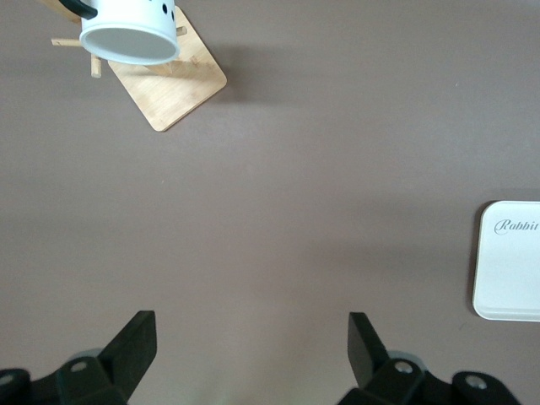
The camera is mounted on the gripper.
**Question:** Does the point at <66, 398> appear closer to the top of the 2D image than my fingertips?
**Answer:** no

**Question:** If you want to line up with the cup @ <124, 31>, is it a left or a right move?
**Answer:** left

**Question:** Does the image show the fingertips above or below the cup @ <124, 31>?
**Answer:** below

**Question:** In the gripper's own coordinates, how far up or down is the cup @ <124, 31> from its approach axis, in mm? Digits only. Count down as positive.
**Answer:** -209

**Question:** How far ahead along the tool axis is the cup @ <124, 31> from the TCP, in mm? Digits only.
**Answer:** 150

